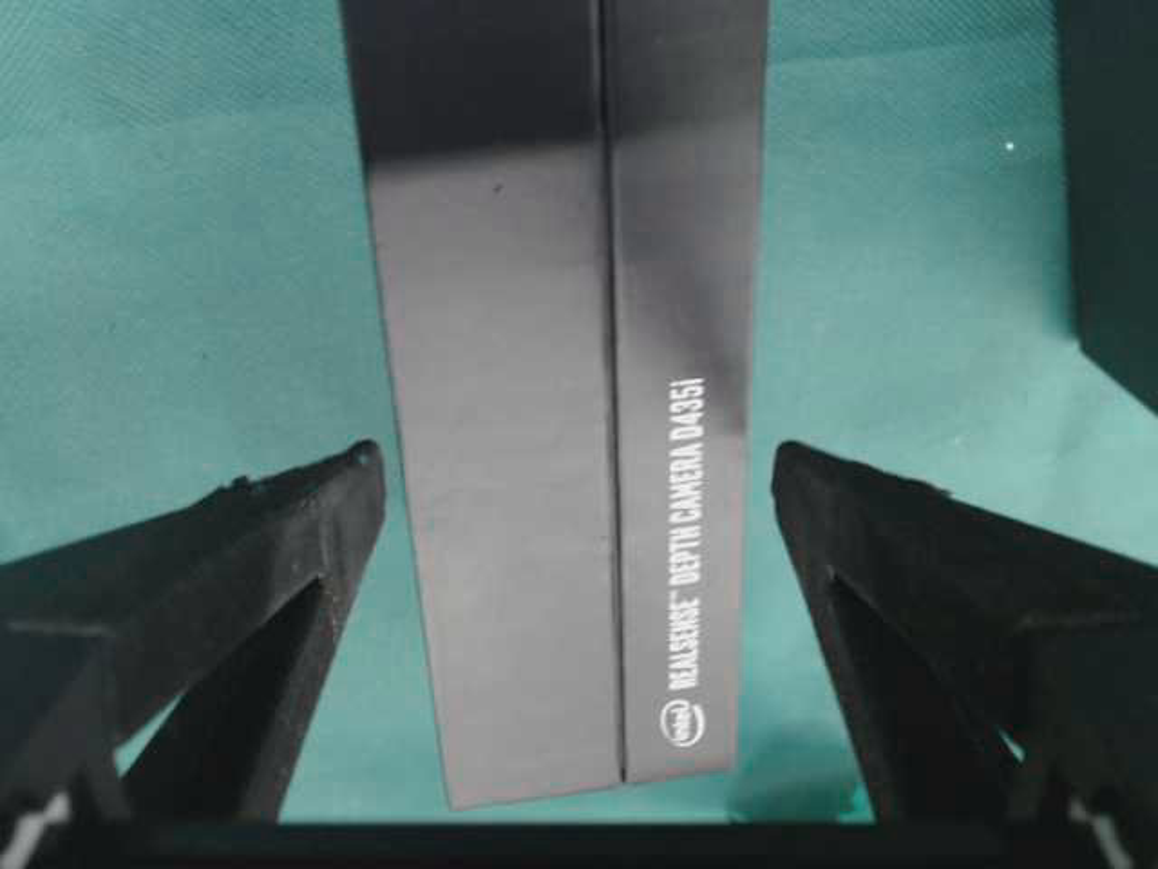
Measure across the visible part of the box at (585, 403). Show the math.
Real size ≈ 4.9 cm
Edge pixels: (397, 403), (748, 403)
Apparent size = 748 - 397 = 351 px
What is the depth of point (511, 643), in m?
0.18
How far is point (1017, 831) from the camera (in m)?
0.09
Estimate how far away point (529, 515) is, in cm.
16.6
